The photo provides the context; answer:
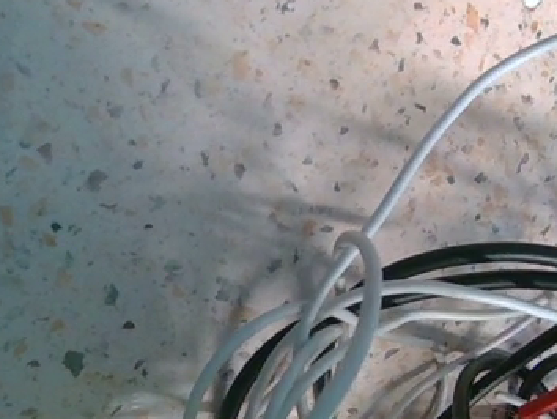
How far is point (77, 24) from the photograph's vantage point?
0.085m

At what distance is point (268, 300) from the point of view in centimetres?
11.0

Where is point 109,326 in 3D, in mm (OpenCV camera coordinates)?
(-27, 19, 95)

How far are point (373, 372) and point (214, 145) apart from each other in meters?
0.061

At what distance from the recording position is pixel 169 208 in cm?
9.7

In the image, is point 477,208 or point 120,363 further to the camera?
point 477,208

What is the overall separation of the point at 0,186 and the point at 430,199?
3.23 inches

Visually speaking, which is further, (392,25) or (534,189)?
(534,189)

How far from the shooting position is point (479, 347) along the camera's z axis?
0.141 m

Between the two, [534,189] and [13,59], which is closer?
[13,59]

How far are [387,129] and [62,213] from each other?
0.203ft

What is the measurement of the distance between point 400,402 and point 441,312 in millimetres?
25

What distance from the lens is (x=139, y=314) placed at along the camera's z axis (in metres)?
0.098

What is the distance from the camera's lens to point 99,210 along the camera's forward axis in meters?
0.091

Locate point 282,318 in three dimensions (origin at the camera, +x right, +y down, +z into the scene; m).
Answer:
(0.001, 0.020, 0.109)

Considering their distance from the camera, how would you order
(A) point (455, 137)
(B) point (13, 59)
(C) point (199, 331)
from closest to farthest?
1. (B) point (13, 59)
2. (C) point (199, 331)
3. (A) point (455, 137)

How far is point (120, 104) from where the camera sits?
3.55 inches

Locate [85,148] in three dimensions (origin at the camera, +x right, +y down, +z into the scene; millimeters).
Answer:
(-28, -9, 89)

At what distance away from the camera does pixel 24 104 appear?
0.083 m

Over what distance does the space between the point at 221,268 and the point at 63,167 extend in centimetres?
3.1

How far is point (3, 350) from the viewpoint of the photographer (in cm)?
8.7

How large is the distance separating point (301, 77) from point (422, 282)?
4.1cm

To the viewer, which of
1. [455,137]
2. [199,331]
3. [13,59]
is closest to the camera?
[13,59]
